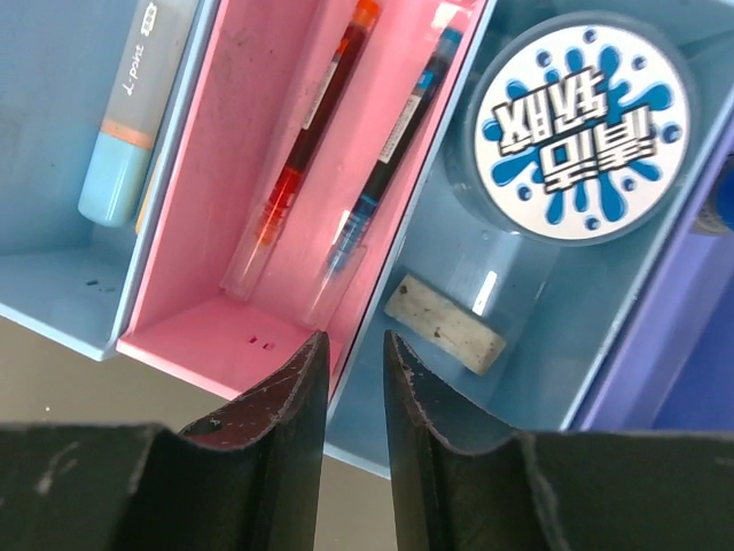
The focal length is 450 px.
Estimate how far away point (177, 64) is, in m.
0.198
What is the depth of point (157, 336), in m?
0.161
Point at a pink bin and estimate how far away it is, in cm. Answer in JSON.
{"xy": [271, 48], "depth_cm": 16.9}
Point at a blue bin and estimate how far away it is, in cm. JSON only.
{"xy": [70, 272], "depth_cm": 19.1}
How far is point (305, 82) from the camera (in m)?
0.199
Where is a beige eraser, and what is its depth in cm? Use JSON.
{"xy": [439, 320], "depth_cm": 19.9}
